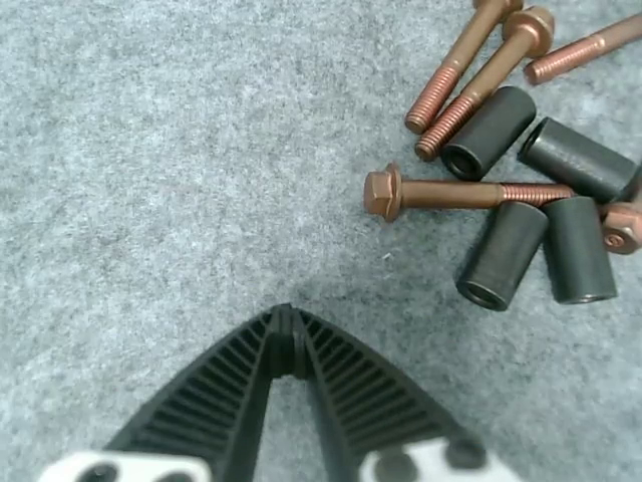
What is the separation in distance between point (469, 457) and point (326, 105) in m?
0.137

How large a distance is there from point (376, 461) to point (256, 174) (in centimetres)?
11.7

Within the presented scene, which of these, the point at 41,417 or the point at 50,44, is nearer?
the point at 41,417

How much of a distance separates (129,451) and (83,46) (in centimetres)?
16.6

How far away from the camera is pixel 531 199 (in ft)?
0.526

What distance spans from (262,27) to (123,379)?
14.4 cm

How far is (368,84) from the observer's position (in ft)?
0.594

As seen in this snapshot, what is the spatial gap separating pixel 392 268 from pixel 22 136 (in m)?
0.146

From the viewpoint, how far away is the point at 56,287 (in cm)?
15.5

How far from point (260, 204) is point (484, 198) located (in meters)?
0.080

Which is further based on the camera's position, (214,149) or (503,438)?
(214,149)

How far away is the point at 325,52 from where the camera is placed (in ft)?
0.606

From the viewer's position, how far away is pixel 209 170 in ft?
0.555

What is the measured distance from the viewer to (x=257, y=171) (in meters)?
0.169

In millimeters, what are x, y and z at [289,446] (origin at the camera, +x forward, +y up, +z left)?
(143, -65, 9)

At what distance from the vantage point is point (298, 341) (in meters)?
0.118

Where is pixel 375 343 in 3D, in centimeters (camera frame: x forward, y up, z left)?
(15.3, -3.5, -1.9)

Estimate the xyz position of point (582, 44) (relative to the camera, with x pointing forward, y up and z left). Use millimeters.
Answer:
(178, 77, -103)

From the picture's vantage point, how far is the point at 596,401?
150 millimetres

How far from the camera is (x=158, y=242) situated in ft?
0.527

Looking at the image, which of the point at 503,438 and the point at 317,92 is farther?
the point at 317,92
